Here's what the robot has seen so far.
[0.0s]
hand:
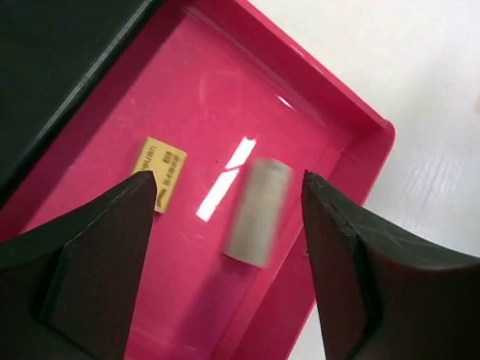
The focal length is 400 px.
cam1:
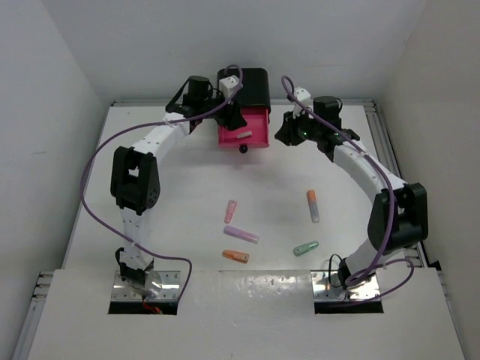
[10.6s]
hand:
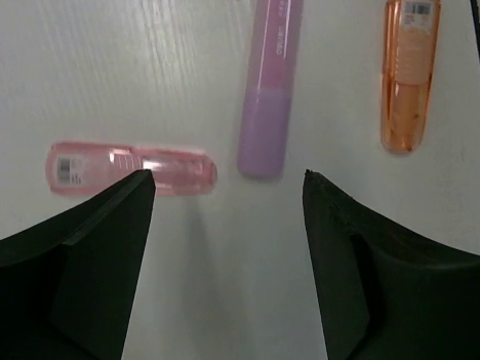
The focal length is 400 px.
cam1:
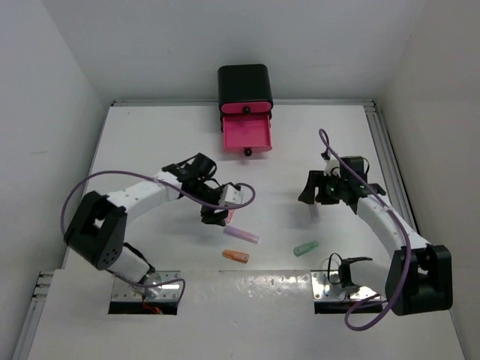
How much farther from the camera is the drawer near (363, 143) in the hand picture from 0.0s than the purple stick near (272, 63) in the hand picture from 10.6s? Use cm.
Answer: 3 cm
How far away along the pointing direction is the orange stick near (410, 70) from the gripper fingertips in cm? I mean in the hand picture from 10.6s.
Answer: about 8 cm
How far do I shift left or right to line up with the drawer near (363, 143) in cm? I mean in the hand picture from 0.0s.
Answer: right 8 cm
